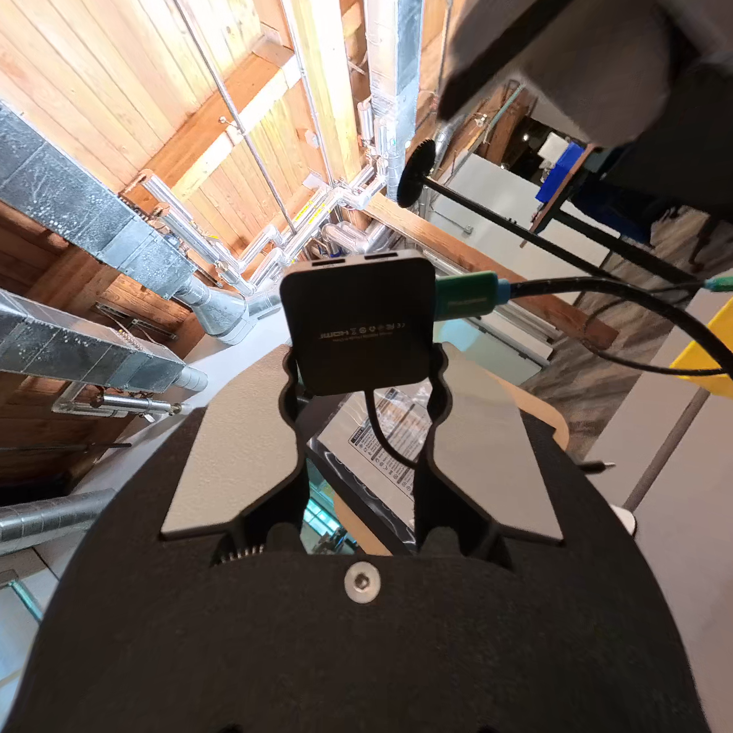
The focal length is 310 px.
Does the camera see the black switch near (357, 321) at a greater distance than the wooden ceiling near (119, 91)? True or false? false
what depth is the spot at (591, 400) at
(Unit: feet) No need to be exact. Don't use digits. eight feet
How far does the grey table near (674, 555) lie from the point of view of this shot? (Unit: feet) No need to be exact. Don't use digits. one foot
